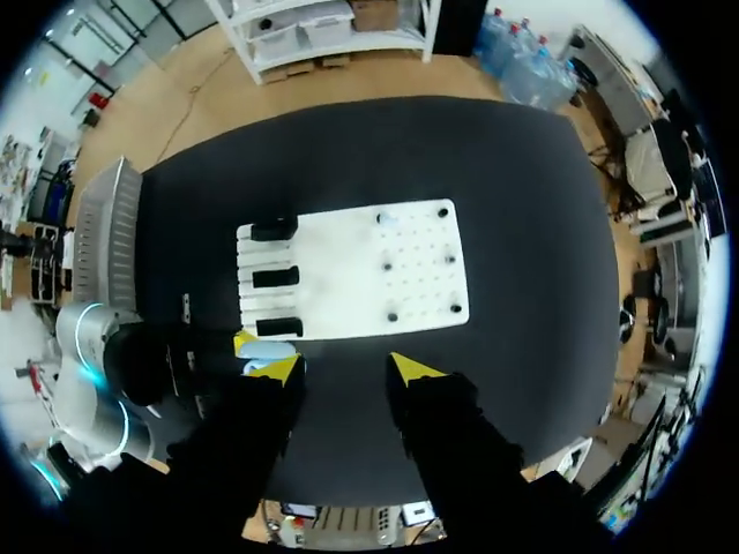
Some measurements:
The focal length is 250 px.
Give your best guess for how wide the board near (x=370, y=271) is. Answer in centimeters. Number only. 16.0
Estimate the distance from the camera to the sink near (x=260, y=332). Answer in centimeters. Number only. Sink not found
